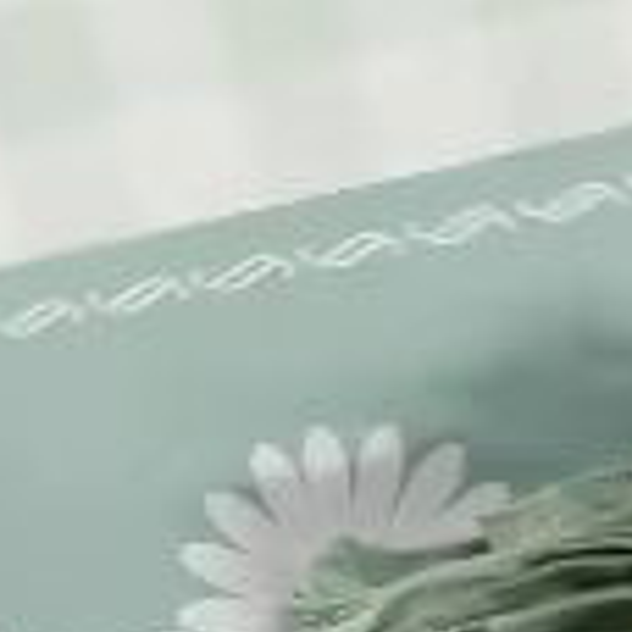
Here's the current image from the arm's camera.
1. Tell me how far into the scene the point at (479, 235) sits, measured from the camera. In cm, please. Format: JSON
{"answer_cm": 43.9}
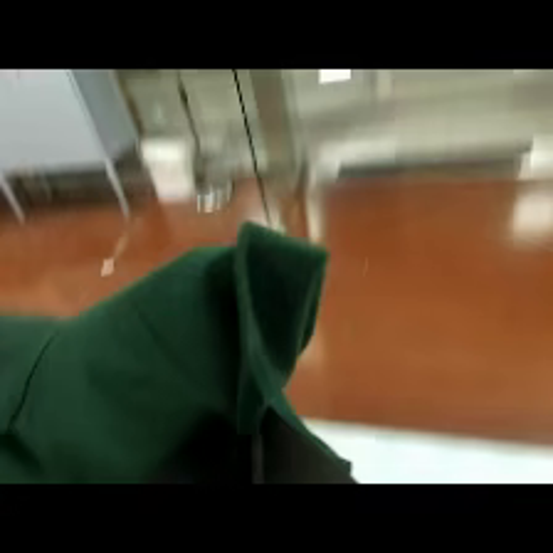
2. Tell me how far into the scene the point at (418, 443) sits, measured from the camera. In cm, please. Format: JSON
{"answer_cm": 80.5}
